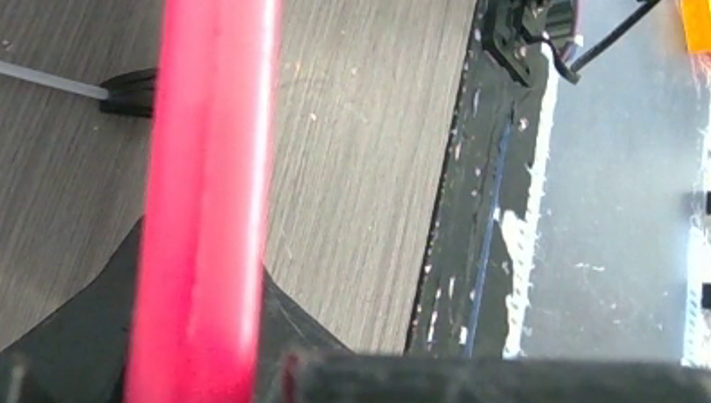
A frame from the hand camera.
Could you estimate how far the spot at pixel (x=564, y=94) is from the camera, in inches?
27.9 in.
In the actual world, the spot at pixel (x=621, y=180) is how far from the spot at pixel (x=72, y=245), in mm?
610 mm.
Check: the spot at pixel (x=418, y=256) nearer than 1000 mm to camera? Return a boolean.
True
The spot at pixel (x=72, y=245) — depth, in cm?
30.7 cm.
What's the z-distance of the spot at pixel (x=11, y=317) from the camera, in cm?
28.2 cm.
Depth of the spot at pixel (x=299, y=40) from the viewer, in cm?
43.2 cm.
